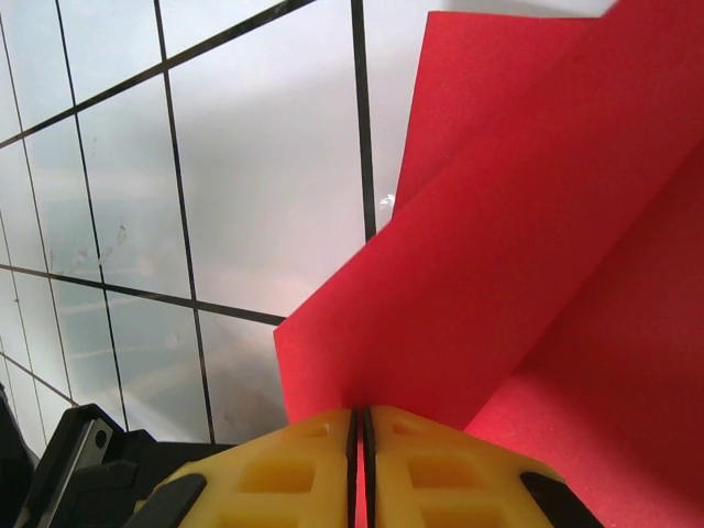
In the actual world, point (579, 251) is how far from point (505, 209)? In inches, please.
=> 0.6
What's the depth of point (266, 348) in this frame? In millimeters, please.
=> 164
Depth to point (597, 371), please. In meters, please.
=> 0.087
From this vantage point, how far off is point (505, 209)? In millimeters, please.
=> 84
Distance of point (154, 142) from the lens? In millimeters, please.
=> 191
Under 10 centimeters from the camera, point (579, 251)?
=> yes
